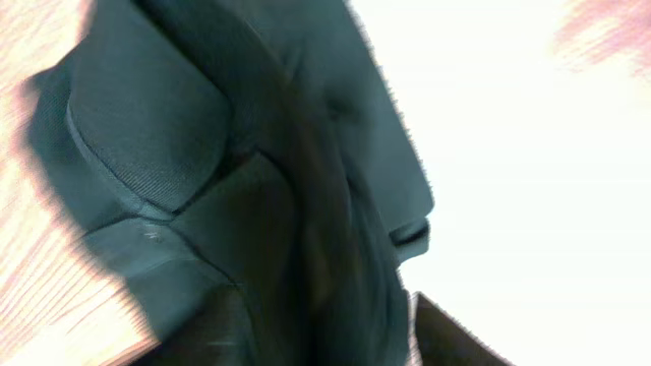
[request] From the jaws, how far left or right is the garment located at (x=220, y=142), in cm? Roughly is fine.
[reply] 6 centimeters left to line up with the garment located at (x=220, y=142).
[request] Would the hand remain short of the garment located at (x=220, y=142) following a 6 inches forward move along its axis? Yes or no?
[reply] No
